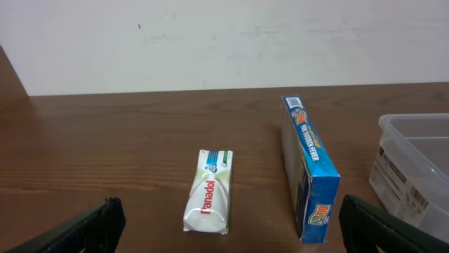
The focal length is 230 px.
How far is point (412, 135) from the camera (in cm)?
30.1
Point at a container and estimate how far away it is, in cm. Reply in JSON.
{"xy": [409, 178], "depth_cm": 22.7}
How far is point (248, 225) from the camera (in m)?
0.266
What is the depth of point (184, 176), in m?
0.340
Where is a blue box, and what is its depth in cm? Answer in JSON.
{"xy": [312, 173], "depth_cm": 19.8}
